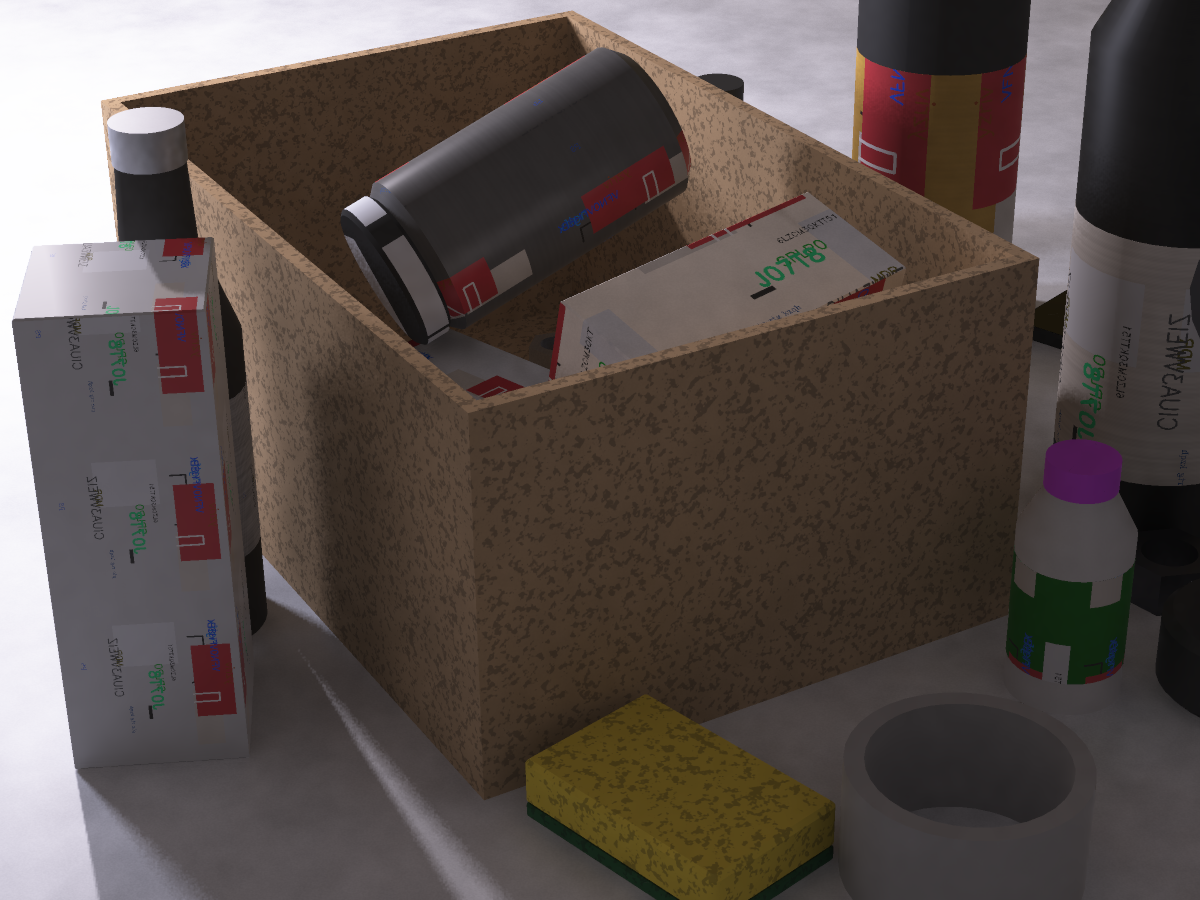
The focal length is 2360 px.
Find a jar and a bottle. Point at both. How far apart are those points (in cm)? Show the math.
Jar: pixel (518, 194), depth: about 101.6 cm
Bottle: pixel (1071, 584), depth: about 93.5 cm
Difference in the image plane: about 27.6 cm
Depth difference = 101.6 - 93.5 = 8.1 cm
Distance = sqrt(difference in the image plane^2 + depth difference^2) = sqrt(27.6^2 + 8.1^2) = 28.8 cm
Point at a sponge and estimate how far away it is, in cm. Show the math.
Position in the image: (679, 807)
Edge pixels: (558, 743), (797, 881)
Apparent size = sqrt((797 - 558)^2 + (881 - 743)^2) = 276 px
Real size: about 10.6 cm
Distance = focal length * real size / apparent size = 2360 * 10.6 / 276 = 90.6 cm
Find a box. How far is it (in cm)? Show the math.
Position in the image: (138, 498)
Edge pixels: (109, 242), (158, 763)
Apparent size = sqrt((158 - 109)^2 + (763 - 242)^2) = 523 px
Real size: about 20.8 cm
Distance = focal length * real size / apparent size = 2360 * 20.8 / 523 = 93.9 cm
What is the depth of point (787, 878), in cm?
86.5
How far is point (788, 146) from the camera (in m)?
1.08
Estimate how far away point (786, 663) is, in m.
0.97
